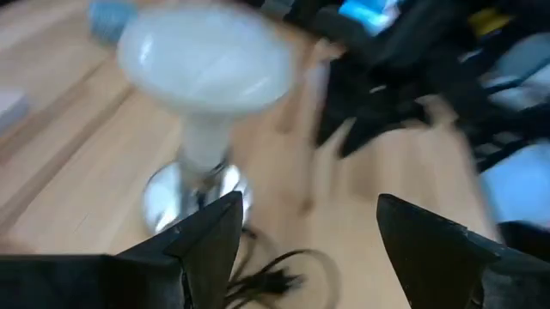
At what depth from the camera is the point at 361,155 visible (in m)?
0.403

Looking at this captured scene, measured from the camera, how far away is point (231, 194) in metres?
0.101

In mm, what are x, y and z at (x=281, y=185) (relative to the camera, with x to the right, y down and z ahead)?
(5, 33, 325)

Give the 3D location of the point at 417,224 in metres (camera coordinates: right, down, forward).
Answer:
(0.040, 0.019, 0.079)

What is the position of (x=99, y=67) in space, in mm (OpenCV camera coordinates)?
(-225, -114, 348)

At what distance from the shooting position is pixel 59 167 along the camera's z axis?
0.838 ft

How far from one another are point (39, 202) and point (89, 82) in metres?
0.162

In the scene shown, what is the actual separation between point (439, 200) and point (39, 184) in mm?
470

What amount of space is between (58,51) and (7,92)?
0.099m

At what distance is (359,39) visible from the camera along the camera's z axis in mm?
189

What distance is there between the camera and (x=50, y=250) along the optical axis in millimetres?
214

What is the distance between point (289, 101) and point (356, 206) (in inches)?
7.29

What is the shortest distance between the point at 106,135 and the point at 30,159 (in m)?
0.066

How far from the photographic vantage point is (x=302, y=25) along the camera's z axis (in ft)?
1.883

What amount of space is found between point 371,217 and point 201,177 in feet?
0.722

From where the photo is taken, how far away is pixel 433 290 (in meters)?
0.072

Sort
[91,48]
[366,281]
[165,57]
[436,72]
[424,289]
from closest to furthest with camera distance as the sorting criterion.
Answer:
[424,289] → [165,57] → [436,72] → [366,281] → [91,48]

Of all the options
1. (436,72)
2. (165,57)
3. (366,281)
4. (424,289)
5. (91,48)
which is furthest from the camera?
(91,48)

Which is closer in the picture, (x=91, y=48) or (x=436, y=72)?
(x=436, y=72)

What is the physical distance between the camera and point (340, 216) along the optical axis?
1.066 ft

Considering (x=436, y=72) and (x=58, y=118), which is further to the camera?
(x=58, y=118)

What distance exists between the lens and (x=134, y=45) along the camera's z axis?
0.444ft

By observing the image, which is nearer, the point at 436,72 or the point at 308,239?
the point at 436,72
